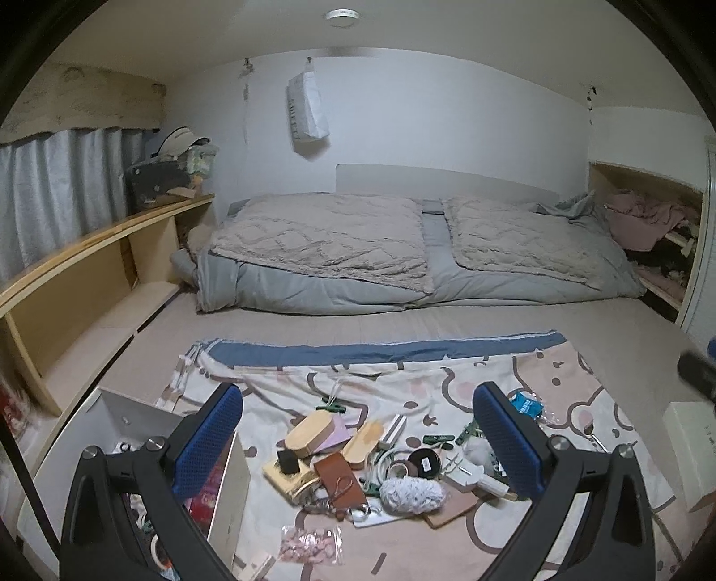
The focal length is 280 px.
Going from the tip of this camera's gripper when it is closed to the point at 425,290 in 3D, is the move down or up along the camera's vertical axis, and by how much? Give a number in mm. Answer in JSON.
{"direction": "up", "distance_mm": 81}

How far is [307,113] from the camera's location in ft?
2.857

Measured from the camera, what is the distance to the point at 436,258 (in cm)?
83.1

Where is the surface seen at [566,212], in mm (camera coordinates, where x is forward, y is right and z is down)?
(998, 1036, -463)

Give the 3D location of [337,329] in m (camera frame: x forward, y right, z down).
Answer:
(0.720, -0.046, 0.061)

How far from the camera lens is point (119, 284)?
716 mm

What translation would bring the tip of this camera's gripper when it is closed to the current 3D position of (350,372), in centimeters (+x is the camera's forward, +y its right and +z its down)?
(38.8, -0.9, 9.2)

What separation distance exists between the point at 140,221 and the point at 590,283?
1.500m

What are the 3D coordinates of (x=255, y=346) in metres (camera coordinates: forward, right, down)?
(0.605, -0.230, 0.092)

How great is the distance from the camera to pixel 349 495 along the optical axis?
0.307 meters

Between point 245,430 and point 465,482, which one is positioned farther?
point 245,430

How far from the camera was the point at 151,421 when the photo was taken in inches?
12.48

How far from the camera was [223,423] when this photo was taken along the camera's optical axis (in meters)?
0.091

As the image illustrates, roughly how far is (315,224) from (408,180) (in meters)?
0.484

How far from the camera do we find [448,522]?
266mm

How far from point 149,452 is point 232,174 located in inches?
50.25

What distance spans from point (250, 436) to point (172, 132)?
1.206 m

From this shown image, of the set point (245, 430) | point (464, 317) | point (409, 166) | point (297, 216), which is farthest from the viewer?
point (409, 166)

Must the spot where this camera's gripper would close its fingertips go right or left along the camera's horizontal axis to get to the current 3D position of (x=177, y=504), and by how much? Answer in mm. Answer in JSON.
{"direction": "left", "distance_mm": 43}

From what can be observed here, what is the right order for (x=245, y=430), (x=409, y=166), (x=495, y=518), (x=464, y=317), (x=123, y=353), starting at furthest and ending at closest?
(x=409, y=166), (x=464, y=317), (x=123, y=353), (x=245, y=430), (x=495, y=518)

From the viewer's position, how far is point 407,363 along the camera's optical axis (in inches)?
21.06

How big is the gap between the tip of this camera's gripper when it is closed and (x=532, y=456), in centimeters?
8.9

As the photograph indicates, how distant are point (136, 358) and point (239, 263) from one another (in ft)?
1.310

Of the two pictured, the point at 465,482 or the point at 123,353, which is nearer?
the point at 465,482

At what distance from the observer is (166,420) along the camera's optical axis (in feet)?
1.018

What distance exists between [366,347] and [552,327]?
58.4 centimetres
